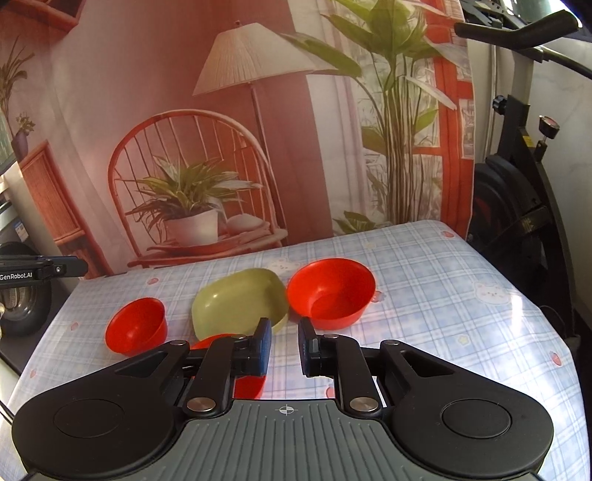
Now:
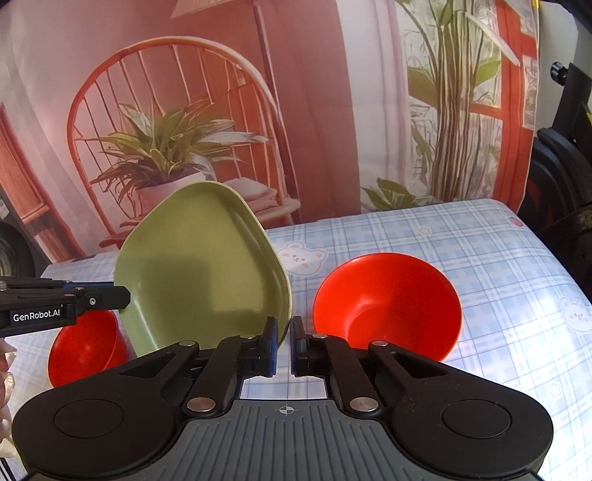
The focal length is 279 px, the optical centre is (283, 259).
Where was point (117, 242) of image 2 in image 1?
[143, 263]
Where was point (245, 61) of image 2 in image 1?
[245, 130]
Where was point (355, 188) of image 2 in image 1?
[328, 220]
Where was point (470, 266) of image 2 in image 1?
[400, 266]
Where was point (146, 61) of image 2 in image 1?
[174, 125]
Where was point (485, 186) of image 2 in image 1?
[433, 209]
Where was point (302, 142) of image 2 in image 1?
[287, 187]
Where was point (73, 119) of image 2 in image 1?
[114, 163]
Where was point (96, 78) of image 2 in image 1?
[135, 134]
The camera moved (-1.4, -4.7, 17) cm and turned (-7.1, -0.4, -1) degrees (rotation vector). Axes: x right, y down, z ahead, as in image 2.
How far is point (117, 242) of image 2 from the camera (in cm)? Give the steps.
Same point in image 1: (143, 263)
Lens distortion: too large to triangulate
Estimated depth ≈ 56.5 cm
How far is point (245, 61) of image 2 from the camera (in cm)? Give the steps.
Same point in image 1: (245, 130)
Lens distortion: too large to triangulate
Estimated depth ≈ 32.0 cm
